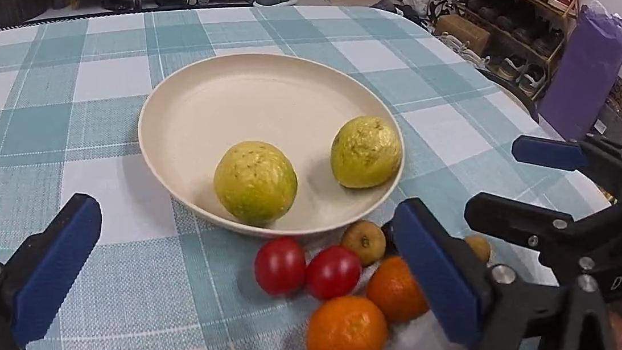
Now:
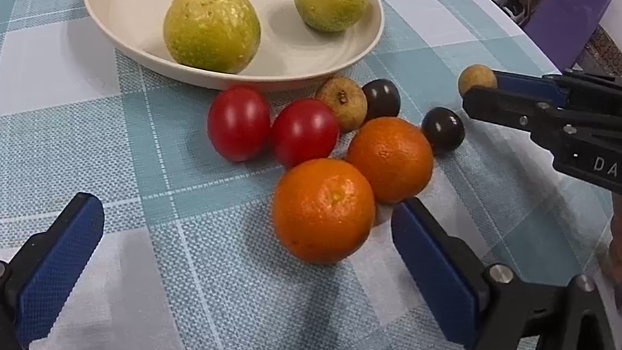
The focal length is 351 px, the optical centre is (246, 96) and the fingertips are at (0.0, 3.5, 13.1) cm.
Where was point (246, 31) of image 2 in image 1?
[286, 187]
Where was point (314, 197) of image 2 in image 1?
[338, 330]
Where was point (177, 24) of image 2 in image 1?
[227, 182]
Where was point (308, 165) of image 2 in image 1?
[335, 302]
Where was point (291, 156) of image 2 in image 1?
[321, 293]
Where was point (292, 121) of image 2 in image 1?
[323, 266]
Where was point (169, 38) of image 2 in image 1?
[220, 193]
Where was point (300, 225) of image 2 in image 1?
[327, 349]
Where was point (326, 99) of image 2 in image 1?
[352, 244]
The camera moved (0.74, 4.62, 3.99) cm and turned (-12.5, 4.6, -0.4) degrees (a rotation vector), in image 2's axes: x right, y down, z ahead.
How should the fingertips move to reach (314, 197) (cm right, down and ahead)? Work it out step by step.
Same point in image 1: (338, 330)
Lens distortion: too large to triangulate
Depth by eye ≈ 13.2 cm
Right of the camera ≈ 2.7 cm
Down from the camera ≈ 4.0 cm
Offset = (right, down, depth) − fingertips = (2.7, 4.0, 13.2) − (0.0, 3.5, 13.1) = (2.7, 0.5, 0.1) cm
Between the fingers? maybe
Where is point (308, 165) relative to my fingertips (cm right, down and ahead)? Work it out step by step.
Same point in image 1: (335, 302)
Lens distortion: too large to triangulate
Depth by eye ≈ 14.6 cm
Right of the camera ≈ 2.7 cm
Down from the camera ≈ 3.0 cm
Offset = (right, down, depth) − fingertips = (2.7, 3.0, 14.6) − (0.0, 3.5, 13.1) = (2.7, -0.5, 1.5) cm
Between the fingers? no
